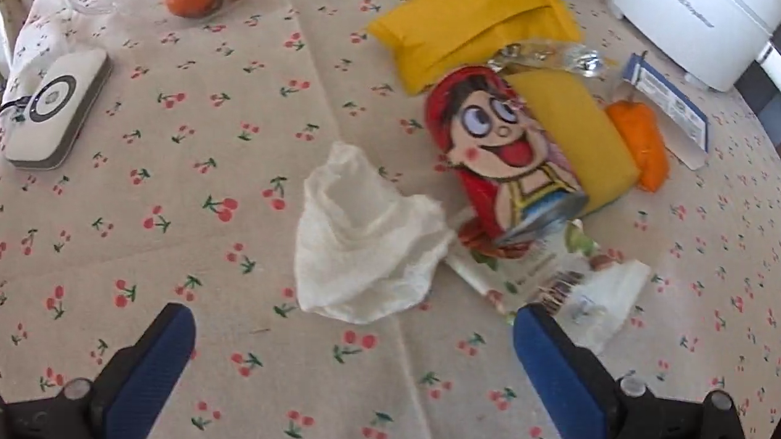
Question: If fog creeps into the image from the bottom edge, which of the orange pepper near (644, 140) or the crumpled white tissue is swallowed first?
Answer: the crumpled white tissue

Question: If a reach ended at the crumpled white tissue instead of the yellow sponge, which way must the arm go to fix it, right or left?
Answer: right

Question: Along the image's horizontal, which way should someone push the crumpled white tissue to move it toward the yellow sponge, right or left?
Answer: right

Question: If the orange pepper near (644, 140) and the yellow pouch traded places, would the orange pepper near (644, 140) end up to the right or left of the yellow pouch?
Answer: left

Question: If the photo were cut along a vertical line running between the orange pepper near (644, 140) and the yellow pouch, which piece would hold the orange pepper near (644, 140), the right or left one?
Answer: right

